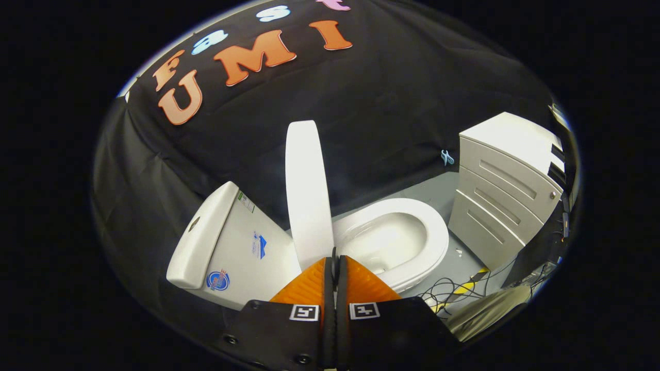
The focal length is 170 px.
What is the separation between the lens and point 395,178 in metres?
1.134

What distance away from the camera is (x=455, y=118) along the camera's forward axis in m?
0.909

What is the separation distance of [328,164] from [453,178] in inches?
36.25

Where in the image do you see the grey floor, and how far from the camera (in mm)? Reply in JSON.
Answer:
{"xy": [428, 190], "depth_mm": 1048}

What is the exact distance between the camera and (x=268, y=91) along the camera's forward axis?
62.7 centimetres

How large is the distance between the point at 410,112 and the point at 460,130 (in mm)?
550

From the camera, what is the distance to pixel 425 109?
2.780 feet

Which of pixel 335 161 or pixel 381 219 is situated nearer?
pixel 381 219

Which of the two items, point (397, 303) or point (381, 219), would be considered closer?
point (397, 303)

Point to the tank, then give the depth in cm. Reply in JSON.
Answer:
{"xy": [226, 241], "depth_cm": 29.1}

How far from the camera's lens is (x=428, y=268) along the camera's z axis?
327 mm

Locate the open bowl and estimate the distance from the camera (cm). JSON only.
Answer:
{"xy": [396, 240], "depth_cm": 58.2}

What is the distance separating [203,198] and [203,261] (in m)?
0.804

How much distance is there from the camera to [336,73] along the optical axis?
64.4cm

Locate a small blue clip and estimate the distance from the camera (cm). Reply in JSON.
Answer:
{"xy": [446, 157], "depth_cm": 106.3}

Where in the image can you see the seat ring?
(438, 241)

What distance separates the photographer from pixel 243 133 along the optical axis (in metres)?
0.727

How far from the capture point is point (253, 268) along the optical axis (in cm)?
31.5

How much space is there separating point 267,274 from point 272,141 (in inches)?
28.19

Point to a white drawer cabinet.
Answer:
(502, 190)

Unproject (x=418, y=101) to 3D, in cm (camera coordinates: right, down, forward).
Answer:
(52.1, -64.5, 80.9)

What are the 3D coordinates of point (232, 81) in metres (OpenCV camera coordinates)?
(-0.502, -0.626, 0.528)

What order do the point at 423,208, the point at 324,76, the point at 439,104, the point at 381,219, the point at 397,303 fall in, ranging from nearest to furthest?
1. the point at 397,303
2. the point at 423,208
3. the point at 381,219
4. the point at 324,76
5. the point at 439,104
